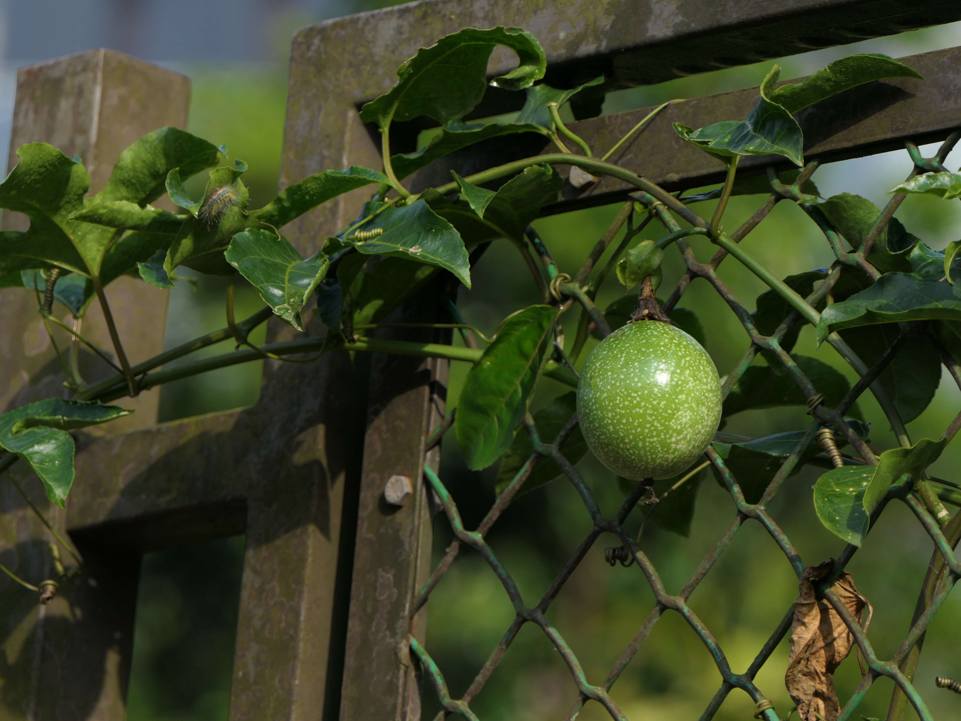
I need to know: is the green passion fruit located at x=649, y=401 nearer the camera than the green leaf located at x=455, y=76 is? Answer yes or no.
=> yes
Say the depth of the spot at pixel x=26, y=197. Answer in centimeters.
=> roughly 61.7 centimeters
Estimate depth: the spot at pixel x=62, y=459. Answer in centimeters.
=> roughly 61.1 centimeters
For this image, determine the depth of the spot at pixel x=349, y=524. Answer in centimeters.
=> roughly 66.9 centimeters
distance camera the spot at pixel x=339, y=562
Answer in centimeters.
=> roughly 66.3 centimeters
